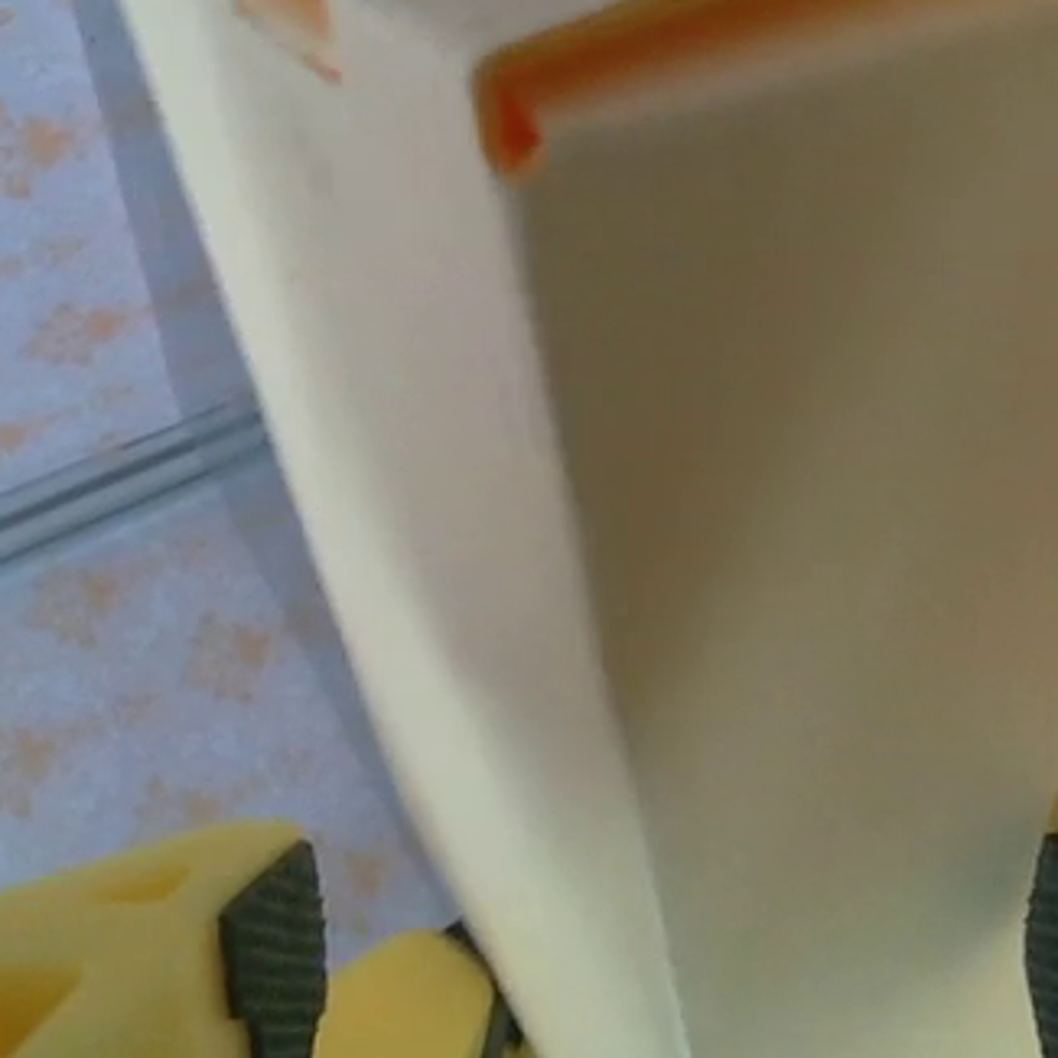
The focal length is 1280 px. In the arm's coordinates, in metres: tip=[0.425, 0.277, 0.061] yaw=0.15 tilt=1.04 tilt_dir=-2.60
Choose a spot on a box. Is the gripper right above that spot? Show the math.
Box: pixel (851, 473)
Going straight down, the gripper lands at: (672, 875)
Gap right in the picture ≈ 0.001 m
Gap up in the picture ≈ 0.040 m
Picture right, in the arm's axes = (cos(yaw), sin(yaw)) = (cos(0.15), sin(0.15)) = (0.989, 0.149)
Picture up, in the arm's axes = (-sin(yaw), cos(yaw)) = (-0.149, 0.989)
Move = gap right × picture right + gap up × picture up = 0.001 × (0.989, 0.149) + 0.040 × (-0.149, 0.989) = (-0.005, 0.040) m
New position = tip + move = (0.425, 0.277) + (-0.005, 0.040) = (0.420, 0.317) m
Length of the move = √((-0.005)² + 0.040²) = 0.040 m
Lined up (within 0.02 m)? 0.040 ≥ 0.02, so no
